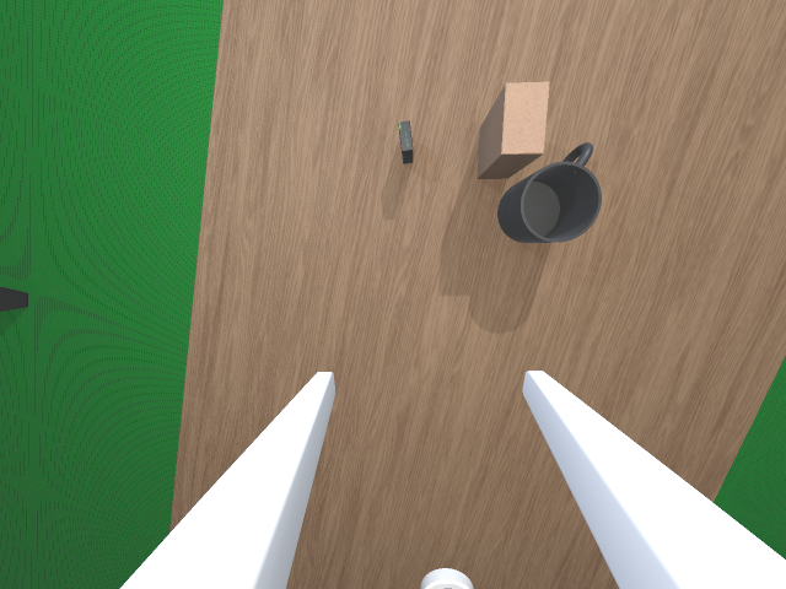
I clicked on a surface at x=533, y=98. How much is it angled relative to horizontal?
0 deg
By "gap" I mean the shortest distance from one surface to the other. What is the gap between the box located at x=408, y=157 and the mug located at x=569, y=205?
12.5 cm
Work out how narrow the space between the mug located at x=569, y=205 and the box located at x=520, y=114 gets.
1.1 cm
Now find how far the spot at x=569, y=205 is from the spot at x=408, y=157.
20.5 cm
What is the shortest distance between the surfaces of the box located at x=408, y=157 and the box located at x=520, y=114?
8.4 cm
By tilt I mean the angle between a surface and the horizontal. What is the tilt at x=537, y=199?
0 deg
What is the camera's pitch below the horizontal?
80 deg
